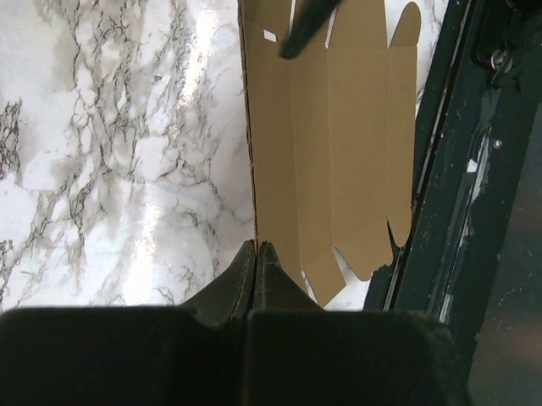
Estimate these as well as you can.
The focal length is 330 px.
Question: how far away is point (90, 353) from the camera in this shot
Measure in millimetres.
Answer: Somewhere near 31 mm.

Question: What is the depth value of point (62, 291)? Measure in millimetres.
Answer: Depth: 299 mm.

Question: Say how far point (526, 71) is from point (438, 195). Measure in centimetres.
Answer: I'd say 19.5 cm.

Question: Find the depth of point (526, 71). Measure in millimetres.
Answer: It's roughly 404 mm from the lens.

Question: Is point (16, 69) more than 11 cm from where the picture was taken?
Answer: Yes.

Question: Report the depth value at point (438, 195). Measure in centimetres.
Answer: Roughly 38.6 cm.

